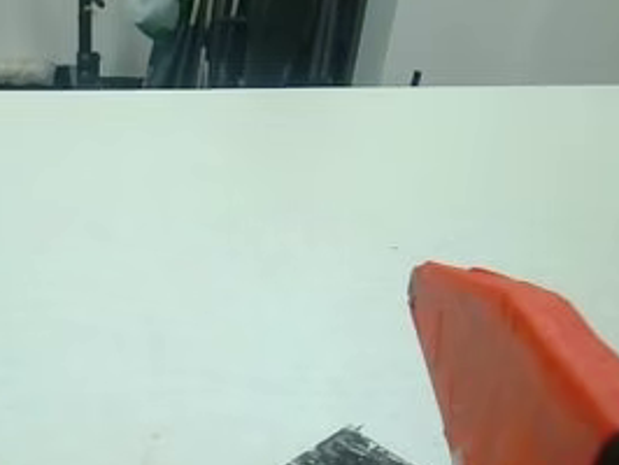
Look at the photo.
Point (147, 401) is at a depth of 23 cm.
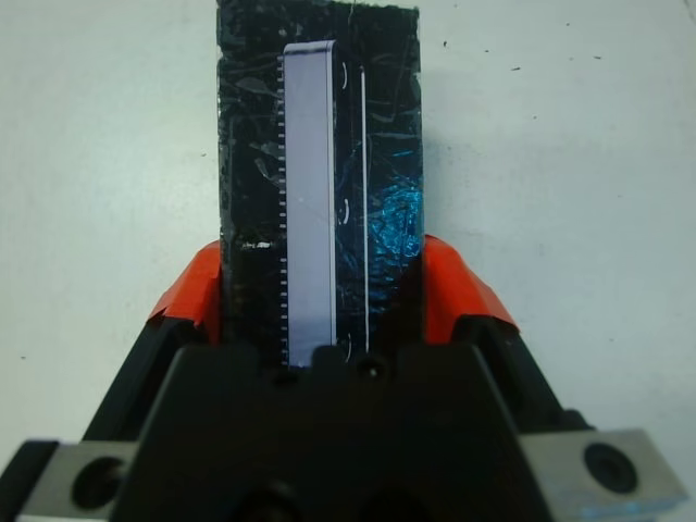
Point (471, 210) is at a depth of 15 cm.
